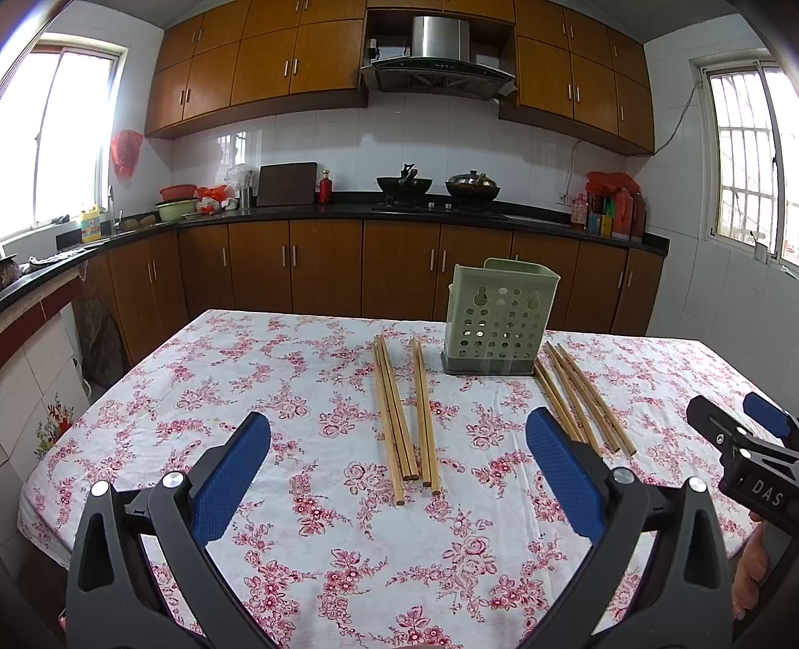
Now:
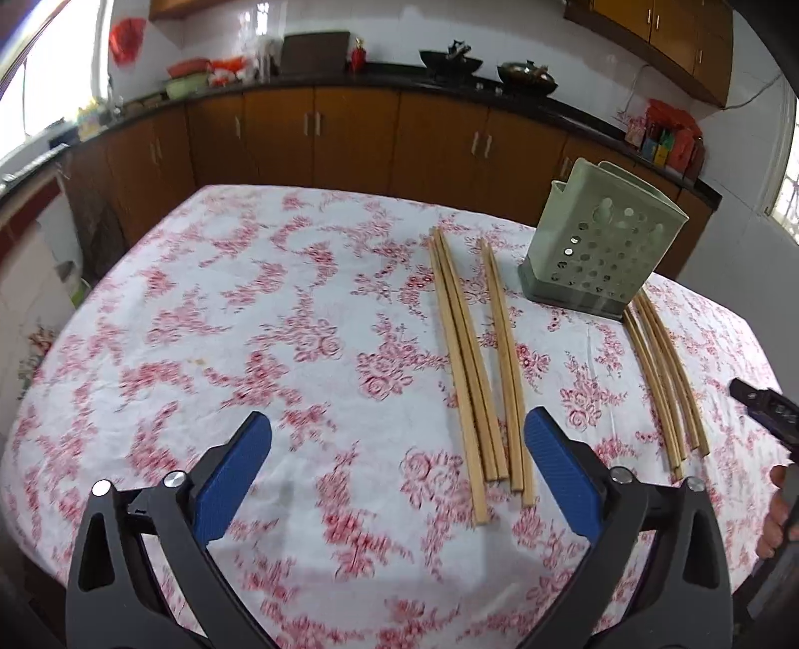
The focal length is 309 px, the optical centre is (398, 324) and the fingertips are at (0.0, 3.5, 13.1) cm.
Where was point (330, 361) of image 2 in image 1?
[302, 418]
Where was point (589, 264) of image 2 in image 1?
[485, 337]
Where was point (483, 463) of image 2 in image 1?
[400, 469]
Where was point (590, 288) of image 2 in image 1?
[493, 356]
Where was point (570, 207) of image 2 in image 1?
[457, 301]
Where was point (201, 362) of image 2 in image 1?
[217, 420]
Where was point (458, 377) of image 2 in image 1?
[385, 423]
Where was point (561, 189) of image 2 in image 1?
[452, 290]
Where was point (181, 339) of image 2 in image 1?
[201, 407]
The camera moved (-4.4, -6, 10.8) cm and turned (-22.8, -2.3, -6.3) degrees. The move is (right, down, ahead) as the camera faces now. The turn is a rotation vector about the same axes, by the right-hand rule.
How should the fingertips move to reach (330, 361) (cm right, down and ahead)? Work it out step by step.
Match in image 1: (302, 418)
Lens distortion: too large to triangulate
Depth ≈ 19.7 cm
Right of the camera = (x − centre x) × depth ÷ focal length = (330 − 398) × 19.7 ÷ 309 = -4.3 cm
Down from the camera = (y − centre y) × depth ÷ focal length = (361 − 324) × 19.7 ÷ 309 = 2.4 cm
Offset = (right, down, depth) − fingertips = (-4.3, 2.4, 19.7) − (0.0, 3.5, 13.1) = (-4.3, -1.1, 6.6) cm
Would the fingertips close on that exact spot? no
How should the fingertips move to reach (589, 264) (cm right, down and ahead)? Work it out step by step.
Match in image 1: (485, 337)
Lens distortion: too large to triangulate
Depth ≈ 23.3 cm
Right of the camera ≈ 17.0 cm
Down from the camera ≈ -5.4 cm
Offset = (right, down, depth) − fingertips = (17.0, -5.4, 23.3) − (0.0, 3.5, 13.1) = (17.0, -8.9, 10.2) cm
Would the fingertips close on that exact spot? no
